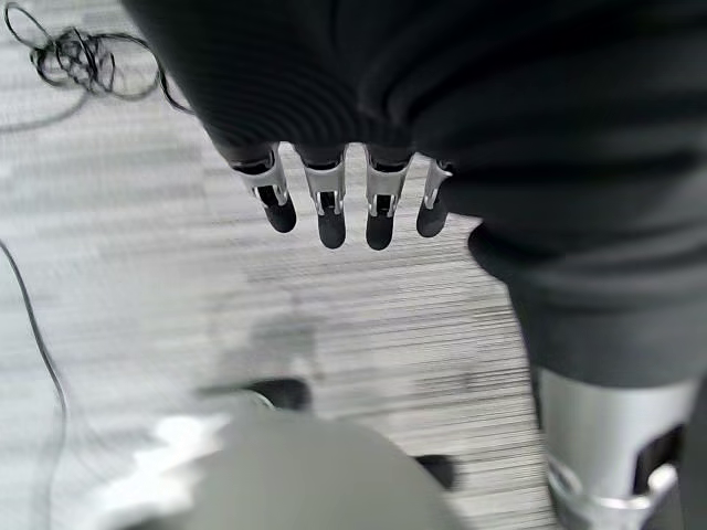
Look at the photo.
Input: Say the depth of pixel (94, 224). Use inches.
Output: 22.2 inches
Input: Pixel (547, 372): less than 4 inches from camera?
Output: Yes
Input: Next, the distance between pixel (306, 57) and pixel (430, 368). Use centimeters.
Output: 57.3 centimeters
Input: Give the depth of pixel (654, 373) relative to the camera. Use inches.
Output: 2.4 inches
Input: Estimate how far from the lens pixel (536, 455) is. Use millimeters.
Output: 600 millimeters
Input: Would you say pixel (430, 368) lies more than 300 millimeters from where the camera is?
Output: Yes
